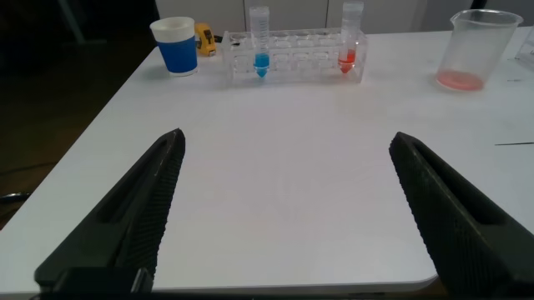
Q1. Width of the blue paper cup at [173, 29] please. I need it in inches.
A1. 2.4 in

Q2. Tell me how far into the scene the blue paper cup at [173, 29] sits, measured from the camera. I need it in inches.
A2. About 17.9 in from the camera.

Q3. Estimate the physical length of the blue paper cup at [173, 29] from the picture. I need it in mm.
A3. Estimated 105 mm.

